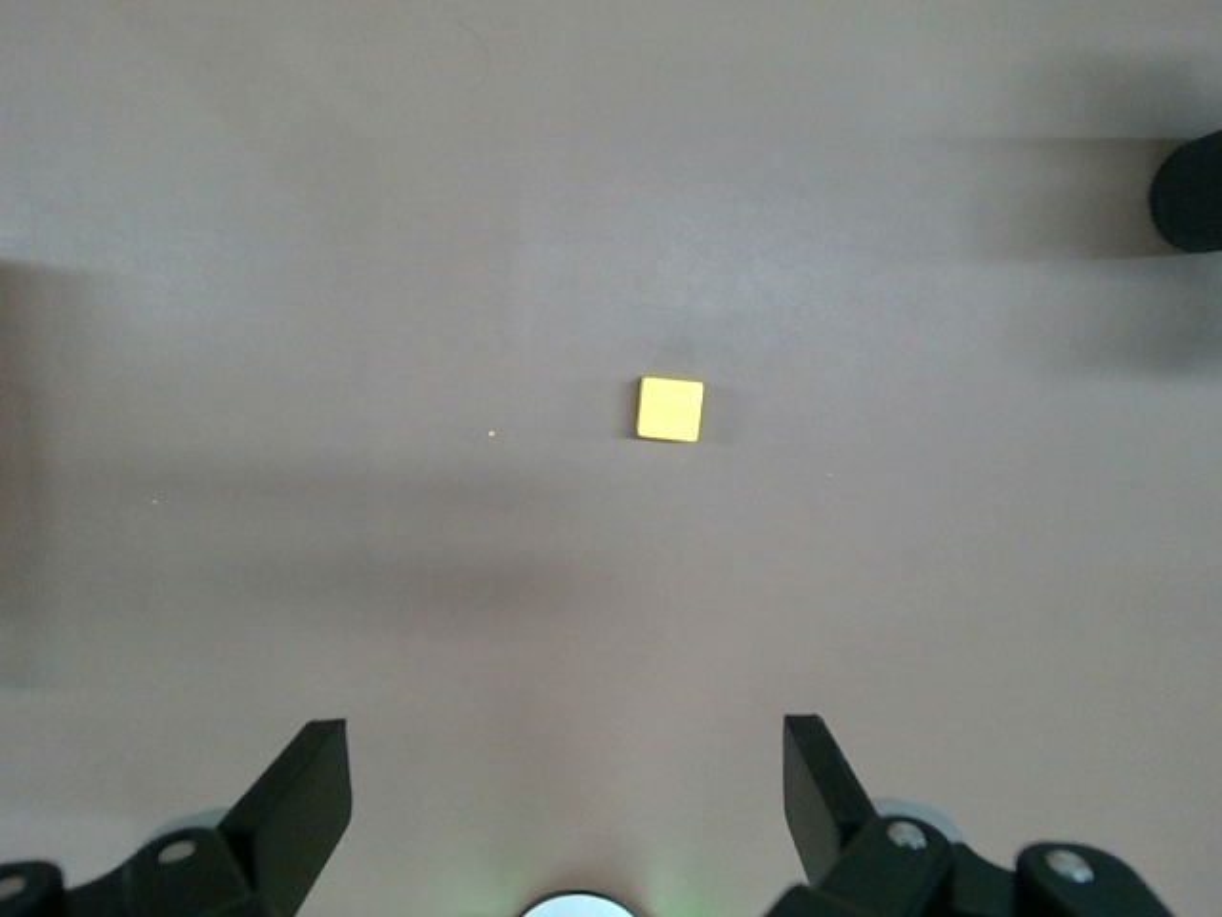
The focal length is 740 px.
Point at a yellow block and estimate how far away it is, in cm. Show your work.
Position in the image: (673, 402)
Edges: (667, 440), (673, 379)
Size in pixels = sqrt((673 - 667)^2 + (440 - 379)^2) = 61 px
True size ≈ 5.1 cm
Depth = focal length * true size / size in pixels = 740 * 5.1 / 61 = 61.9 cm
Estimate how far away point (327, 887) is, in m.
0.727
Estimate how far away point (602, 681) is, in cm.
69.4
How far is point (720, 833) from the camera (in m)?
0.718
